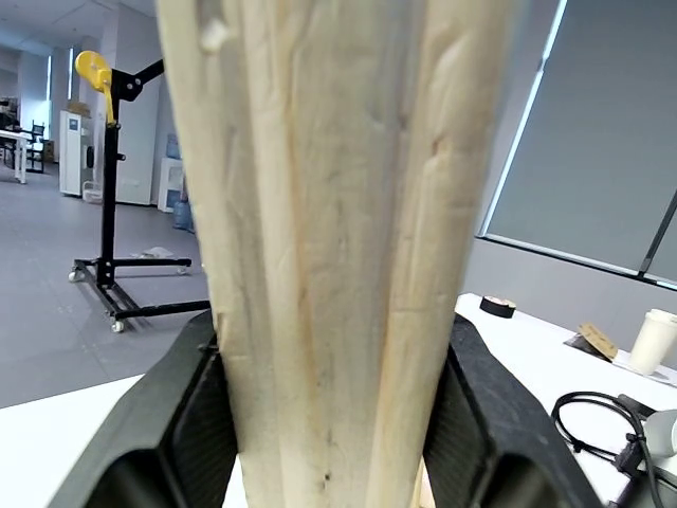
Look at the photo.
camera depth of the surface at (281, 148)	4.6 centimetres.
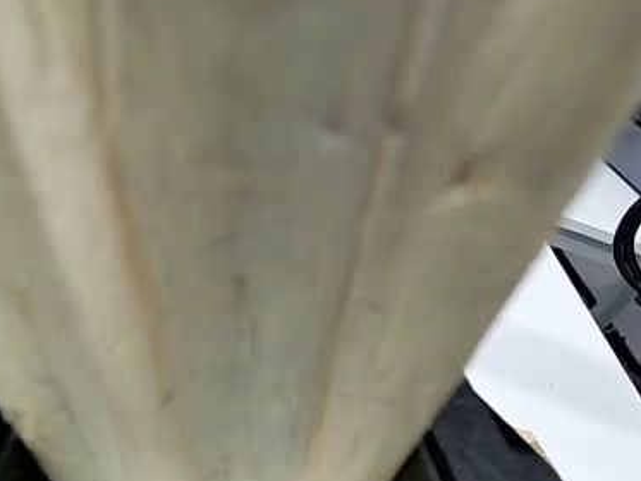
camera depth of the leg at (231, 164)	4.1 centimetres.
